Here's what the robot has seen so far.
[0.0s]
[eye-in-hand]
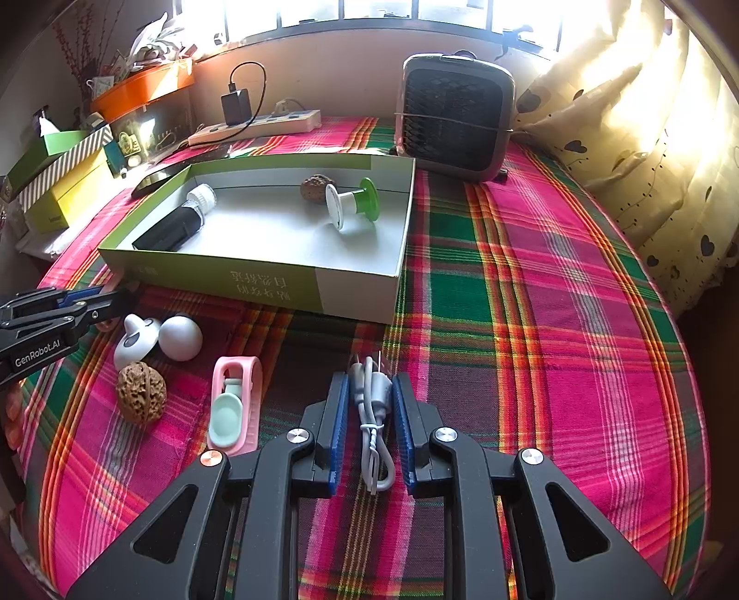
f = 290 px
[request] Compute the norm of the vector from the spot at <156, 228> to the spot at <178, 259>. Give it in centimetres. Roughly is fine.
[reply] 7 cm
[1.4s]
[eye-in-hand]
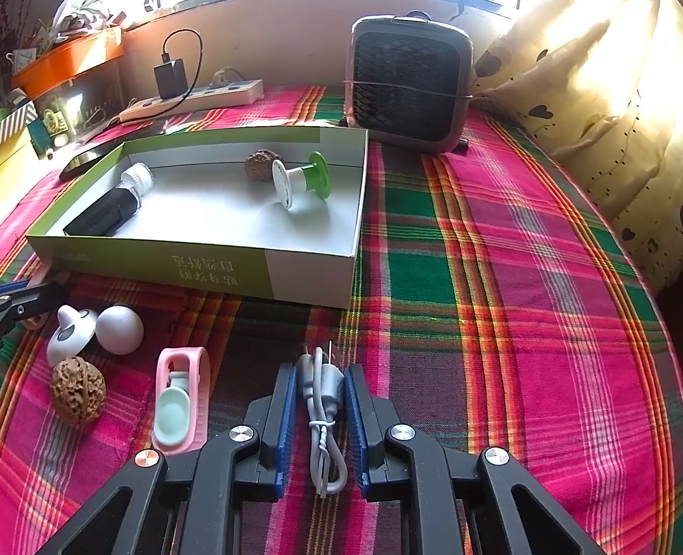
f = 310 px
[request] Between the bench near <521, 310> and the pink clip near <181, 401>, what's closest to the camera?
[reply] the pink clip
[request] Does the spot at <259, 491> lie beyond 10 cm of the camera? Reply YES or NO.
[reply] NO
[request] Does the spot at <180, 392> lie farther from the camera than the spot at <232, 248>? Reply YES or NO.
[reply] NO
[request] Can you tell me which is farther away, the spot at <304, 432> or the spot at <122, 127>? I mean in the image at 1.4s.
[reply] the spot at <122, 127>
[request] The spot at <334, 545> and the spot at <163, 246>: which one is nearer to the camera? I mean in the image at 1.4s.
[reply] the spot at <334, 545>
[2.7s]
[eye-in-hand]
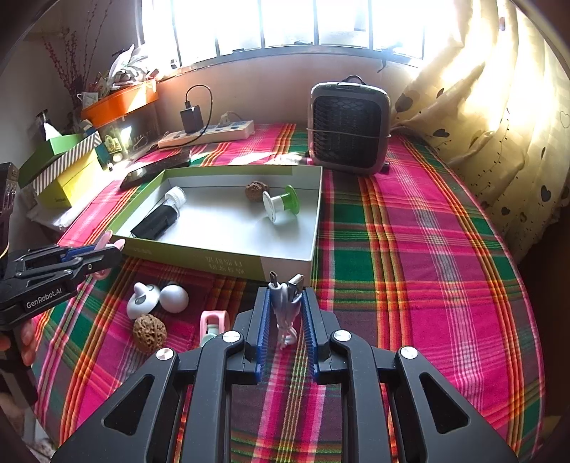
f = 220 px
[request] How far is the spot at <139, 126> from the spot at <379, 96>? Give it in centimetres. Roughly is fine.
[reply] 66 cm
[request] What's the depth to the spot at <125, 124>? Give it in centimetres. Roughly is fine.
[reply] 45 cm
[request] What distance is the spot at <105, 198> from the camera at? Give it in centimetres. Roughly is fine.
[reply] 34 cm
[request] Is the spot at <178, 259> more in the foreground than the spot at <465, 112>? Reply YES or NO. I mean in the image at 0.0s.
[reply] YES
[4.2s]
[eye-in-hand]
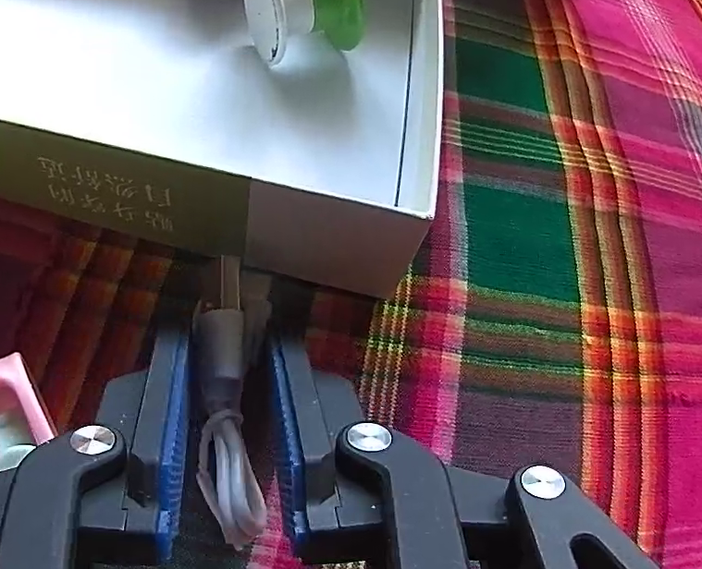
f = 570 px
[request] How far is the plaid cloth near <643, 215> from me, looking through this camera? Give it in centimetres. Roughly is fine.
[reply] 18 cm
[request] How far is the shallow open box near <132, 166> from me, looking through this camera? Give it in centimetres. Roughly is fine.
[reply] 11 cm
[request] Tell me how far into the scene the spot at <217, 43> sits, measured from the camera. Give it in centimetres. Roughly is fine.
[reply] 18 cm
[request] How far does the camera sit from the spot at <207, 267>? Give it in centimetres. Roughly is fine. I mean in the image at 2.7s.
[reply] 19 cm
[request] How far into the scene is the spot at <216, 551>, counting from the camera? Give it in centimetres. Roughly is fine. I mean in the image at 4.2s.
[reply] 11 cm
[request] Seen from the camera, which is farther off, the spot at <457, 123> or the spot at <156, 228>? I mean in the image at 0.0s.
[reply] the spot at <457, 123>
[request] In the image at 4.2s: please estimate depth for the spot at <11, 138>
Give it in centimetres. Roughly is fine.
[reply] 11 cm
